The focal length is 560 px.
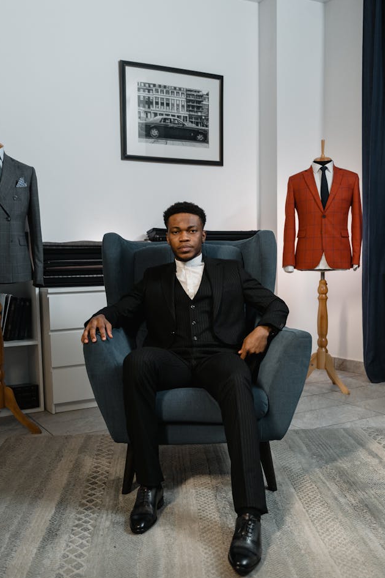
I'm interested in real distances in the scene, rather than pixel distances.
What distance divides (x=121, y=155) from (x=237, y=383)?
2.38 metres

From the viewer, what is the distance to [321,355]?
12.2 ft

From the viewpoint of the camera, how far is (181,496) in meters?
2.03

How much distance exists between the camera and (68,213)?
3.60 m

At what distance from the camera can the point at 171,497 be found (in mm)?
2023

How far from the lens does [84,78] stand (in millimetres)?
3632

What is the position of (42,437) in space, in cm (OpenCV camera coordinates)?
(-76, 75, 278)

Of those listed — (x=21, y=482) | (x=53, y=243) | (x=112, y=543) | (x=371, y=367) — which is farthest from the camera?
(x=371, y=367)

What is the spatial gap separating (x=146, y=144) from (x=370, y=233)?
1.66 meters

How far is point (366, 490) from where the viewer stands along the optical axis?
2.08m

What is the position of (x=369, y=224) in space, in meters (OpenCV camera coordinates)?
(1.22, -0.44, 3.86)

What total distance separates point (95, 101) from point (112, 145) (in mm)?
295

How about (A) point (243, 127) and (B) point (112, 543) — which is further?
(A) point (243, 127)

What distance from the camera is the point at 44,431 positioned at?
9.47 ft

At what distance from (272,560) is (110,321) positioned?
102 centimetres

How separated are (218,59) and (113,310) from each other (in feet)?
8.84

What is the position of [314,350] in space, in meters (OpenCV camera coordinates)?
(0.96, 0.49, 4.39)

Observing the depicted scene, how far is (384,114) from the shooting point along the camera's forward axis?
12.4 feet

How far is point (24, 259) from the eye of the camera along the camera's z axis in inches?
111

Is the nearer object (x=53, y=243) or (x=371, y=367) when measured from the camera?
(x=53, y=243)

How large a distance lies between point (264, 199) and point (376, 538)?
2980mm

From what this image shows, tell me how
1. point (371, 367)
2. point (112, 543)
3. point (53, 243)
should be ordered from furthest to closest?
point (371, 367) → point (53, 243) → point (112, 543)
